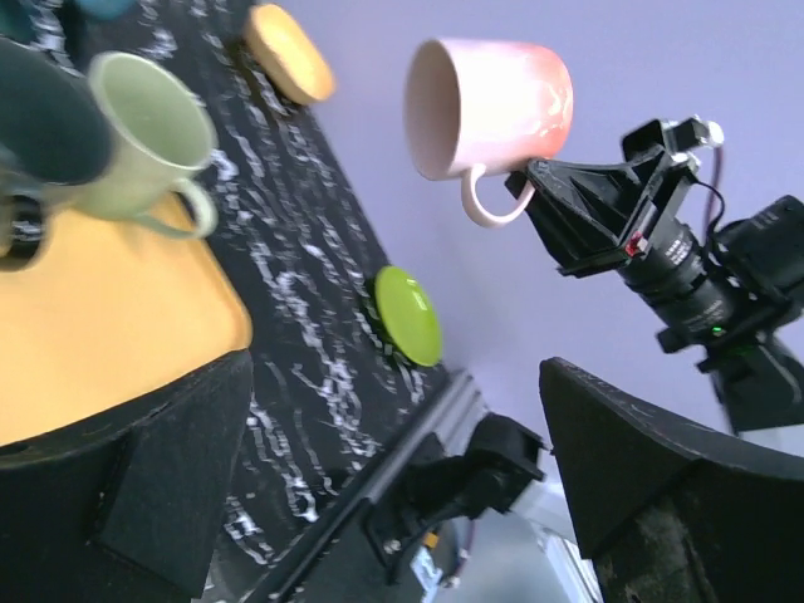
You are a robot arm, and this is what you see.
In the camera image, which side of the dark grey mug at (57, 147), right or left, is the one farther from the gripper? left
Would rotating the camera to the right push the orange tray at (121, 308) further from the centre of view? yes
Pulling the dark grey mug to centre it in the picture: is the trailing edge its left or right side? left
